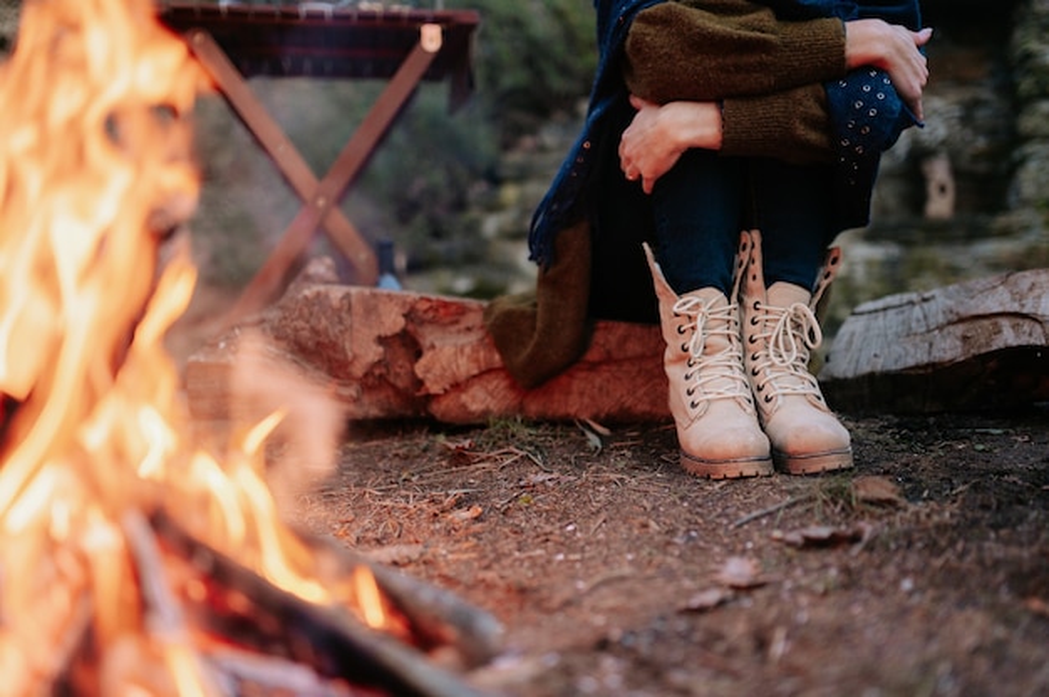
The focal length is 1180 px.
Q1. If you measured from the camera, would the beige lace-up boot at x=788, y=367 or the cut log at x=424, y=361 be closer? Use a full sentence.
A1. Comparing the beige lace-up boot at x=788, y=367 with the cut log at x=424, y=361, the nearer to the camera is the beige lace-up boot.

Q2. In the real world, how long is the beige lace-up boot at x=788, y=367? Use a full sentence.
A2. Physically, the beige lace-up boot at x=788, y=367 is about 0.29 m in length.

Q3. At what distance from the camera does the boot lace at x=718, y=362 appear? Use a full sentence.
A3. From the viewpoint of this photo, the boot lace at x=718, y=362 is 1.41 m away.

